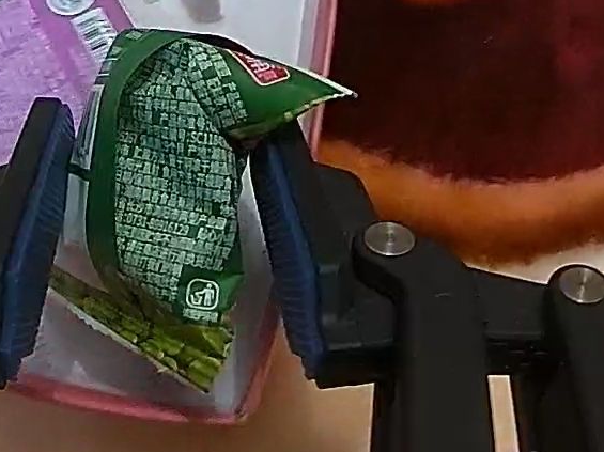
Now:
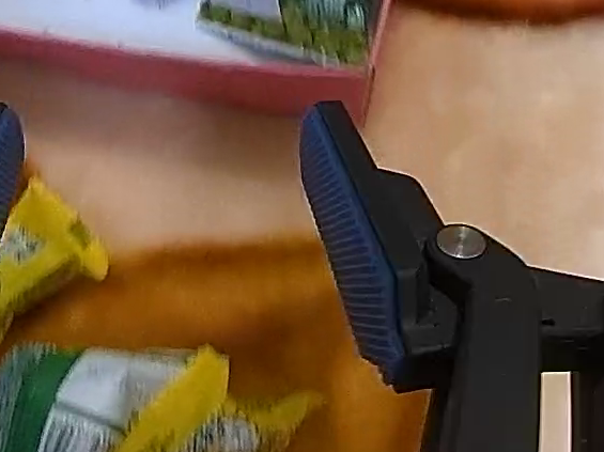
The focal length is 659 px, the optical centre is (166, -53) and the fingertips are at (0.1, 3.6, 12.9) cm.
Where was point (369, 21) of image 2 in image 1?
[230, 302]
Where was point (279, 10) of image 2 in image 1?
[98, 275]
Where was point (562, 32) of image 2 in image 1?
[531, 265]
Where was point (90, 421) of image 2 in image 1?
out of view
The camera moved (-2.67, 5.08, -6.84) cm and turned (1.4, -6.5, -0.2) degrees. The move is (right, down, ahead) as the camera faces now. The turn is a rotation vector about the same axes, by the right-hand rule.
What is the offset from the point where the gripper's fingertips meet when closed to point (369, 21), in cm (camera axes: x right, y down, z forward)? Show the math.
Same point in image 1: (230, 302)
Lens distortion: too large to triangulate
Depth by eye ≈ 17.5 cm
Right of the camera ≈ 5.6 cm
Down from the camera ≈ 2.0 cm
From the fingertips = (right, down, depth) − fingertips = (5.6, 2.0, 17.5) − (0.1, 3.6, 12.9) = (5.5, -1.6, 4.6) cm
Between the fingers? no
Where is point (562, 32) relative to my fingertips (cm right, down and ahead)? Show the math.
Same point in image 1: (531, 265)
Lens distortion: too large to triangulate
Depth by eye ≈ 18.0 cm
Right of the camera ≈ 12.5 cm
Down from the camera ≈ 2.7 cm
From the fingertips = (right, down, depth) − fingertips = (12.5, 2.7, 18.0) − (0.1, 3.6, 12.9) = (12.4, -0.9, 5.1) cm
Between the fingers? no
